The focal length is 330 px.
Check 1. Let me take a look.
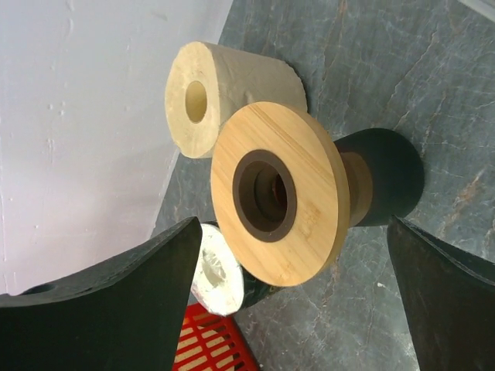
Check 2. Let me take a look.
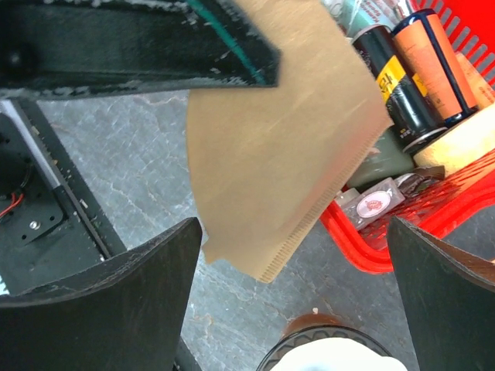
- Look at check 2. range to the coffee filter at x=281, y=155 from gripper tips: 0.034 metres
